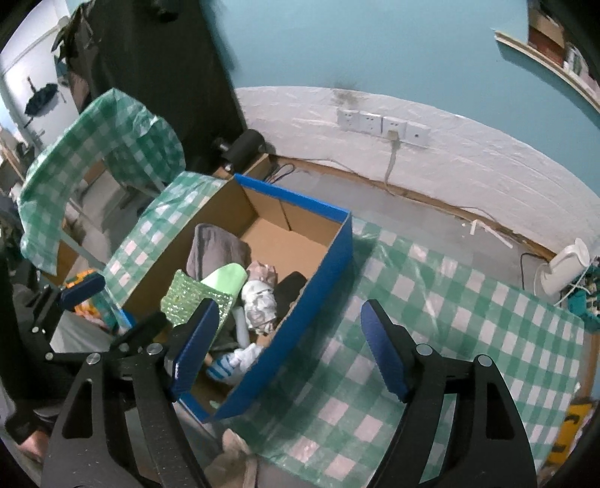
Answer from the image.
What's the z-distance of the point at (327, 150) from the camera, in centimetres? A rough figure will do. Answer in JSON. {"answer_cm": 92}
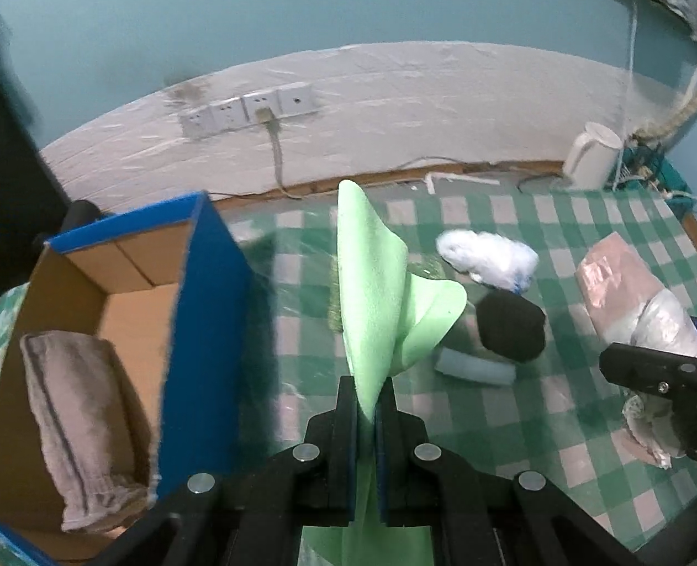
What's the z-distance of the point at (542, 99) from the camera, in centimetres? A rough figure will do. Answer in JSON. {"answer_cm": 72}
